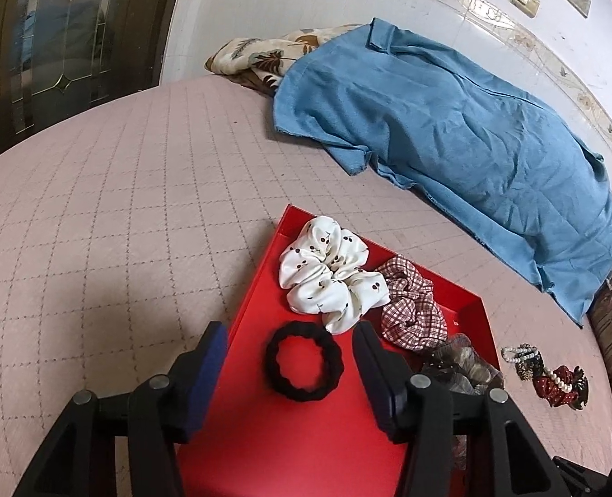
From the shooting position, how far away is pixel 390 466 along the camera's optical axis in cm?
13.2

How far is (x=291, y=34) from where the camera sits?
1.921ft

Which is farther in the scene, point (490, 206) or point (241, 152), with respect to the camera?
point (490, 206)

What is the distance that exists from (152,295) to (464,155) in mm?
532

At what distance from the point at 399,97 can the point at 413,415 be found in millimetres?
549

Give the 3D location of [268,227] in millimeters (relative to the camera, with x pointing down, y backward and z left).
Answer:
(-20, -264, 36)

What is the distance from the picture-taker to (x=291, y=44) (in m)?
0.532

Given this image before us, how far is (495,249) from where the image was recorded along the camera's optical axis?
46.2cm

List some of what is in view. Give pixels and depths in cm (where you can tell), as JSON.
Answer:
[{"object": "floral cloth", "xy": [258, 57], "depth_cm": 50.2}, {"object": "dark glass-panelled door", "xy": [45, 44]}, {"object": "red tray", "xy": [294, 450], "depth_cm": 12.5}, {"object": "blue cloth", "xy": [452, 134], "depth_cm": 44.2}, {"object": "white spotted scrunchie", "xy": [325, 274], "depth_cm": 19.6}, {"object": "pearl bracelet", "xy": [520, 353]}]

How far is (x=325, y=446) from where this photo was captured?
13.2 centimetres

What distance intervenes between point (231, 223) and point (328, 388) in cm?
16.7

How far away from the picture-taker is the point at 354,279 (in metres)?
0.205

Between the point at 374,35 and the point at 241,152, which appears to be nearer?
the point at 241,152

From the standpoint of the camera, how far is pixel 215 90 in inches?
19.94

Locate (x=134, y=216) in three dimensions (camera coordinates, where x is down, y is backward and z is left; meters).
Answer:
(-0.029, -0.211, 0.151)

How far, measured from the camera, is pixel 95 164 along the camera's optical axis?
0.241m

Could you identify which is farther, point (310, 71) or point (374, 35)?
point (374, 35)

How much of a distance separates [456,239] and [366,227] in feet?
0.663
